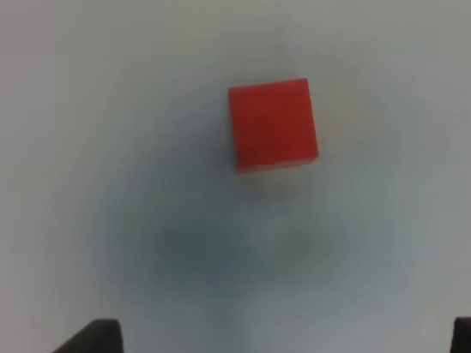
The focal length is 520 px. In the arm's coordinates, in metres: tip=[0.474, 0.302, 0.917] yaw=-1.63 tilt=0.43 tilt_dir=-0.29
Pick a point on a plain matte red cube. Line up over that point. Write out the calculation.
Plain matte red cube: at (272, 122)
Where the gripper would land: (252, 265)
Gap right in the image ≈ 0.009 m
Gap up in the image ≈ 0.075 m
Image right, in the arm's axes = (cos(yaw), sin(yaw)) = (cos(-1.63), sin(-1.63)) = (-0.059, -0.998)
Image up, in the arm's axes = (-sin(yaw), cos(yaw)) = (0.998, -0.059)
Move = gap right * image right + gap up * image up = 0.009 * (-0.059, -0.998) + 0.075 * (0.998, -0.059) = (0.074, -0.013) m
New position = tip + move = (0.474, 0.302) + (0.074, -0.013) = (0.548, 0.289) m
Distance to move = sqrt(0.074^2 + (-0.013)^2) = 0.075 m
Lined up already (within 0.02 m)? 0.075 >= 0.02, so no
